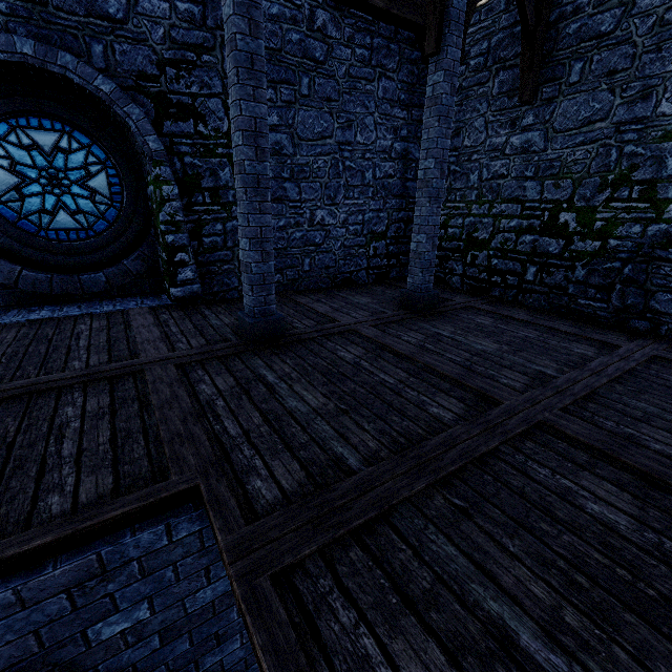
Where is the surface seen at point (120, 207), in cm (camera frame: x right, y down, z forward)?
(-428, -255, 666)

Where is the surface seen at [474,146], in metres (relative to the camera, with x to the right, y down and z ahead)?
(3.16, -4.34, 7.69)

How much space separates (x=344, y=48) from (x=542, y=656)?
30.4ft

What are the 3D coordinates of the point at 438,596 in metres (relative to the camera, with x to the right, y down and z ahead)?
(0.52, 1.32, 1.70)

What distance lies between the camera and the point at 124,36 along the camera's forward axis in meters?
5.15

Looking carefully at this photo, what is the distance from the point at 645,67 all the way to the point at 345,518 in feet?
25.2

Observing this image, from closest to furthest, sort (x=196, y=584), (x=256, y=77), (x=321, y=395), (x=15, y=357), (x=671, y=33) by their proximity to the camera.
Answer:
(x=196, y=584), (x=321, y=395), (x=256, y=77), (x=15, y=357), (x=671, y=33)

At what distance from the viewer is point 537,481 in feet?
8.07

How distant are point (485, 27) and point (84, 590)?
1051 cm

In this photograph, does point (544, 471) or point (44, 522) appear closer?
point (44, 522)

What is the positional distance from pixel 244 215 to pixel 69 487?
3322mm

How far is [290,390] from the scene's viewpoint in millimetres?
3625

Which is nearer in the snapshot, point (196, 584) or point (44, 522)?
point (44, 522)

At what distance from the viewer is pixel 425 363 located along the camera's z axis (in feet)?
13.9

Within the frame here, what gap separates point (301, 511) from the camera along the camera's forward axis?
6.95 feet

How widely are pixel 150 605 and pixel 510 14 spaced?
1036 cm

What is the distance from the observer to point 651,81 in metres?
5.14

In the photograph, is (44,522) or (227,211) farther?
(227,211)

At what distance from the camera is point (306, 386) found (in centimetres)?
370

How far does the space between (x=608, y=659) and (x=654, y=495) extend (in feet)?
4.57

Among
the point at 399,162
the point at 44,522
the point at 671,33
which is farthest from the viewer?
the point at 399,162

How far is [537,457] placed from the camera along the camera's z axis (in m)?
2.69

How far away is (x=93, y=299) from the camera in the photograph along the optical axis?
670cm
